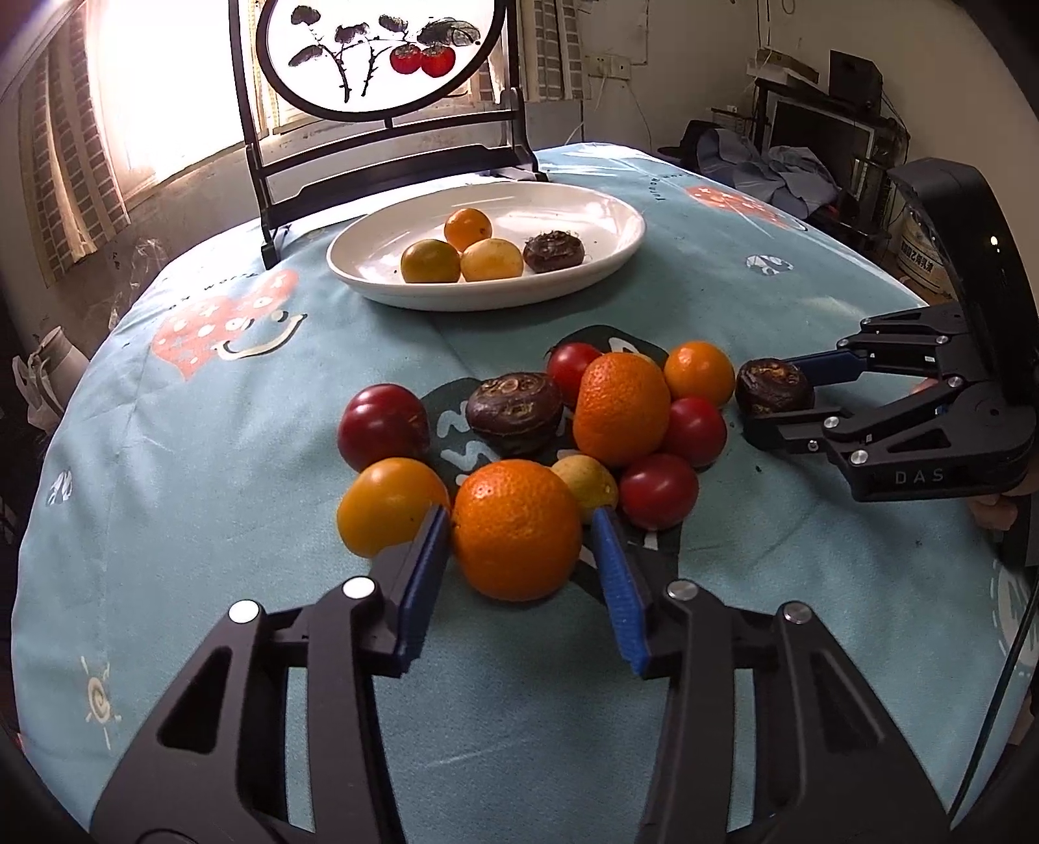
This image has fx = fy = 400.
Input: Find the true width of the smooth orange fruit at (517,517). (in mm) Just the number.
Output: 38
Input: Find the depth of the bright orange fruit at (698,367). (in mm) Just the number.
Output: 168
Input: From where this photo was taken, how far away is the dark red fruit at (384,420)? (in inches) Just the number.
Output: 5.8
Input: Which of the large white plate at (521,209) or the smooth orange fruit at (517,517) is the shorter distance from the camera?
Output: smooth orange fruit
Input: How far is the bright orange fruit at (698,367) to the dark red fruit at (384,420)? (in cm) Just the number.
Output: 13.7
